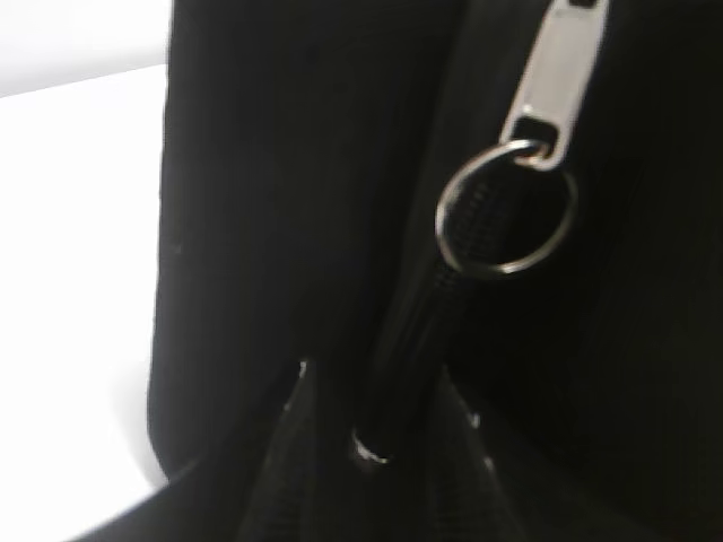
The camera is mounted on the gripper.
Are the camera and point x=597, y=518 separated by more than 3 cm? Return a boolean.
true
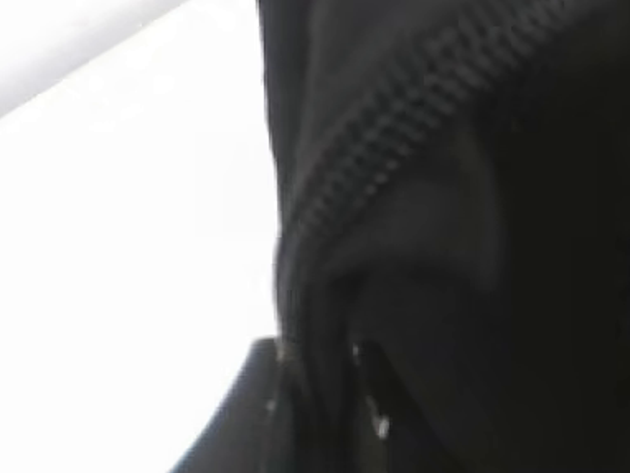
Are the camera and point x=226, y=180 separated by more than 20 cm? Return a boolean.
true
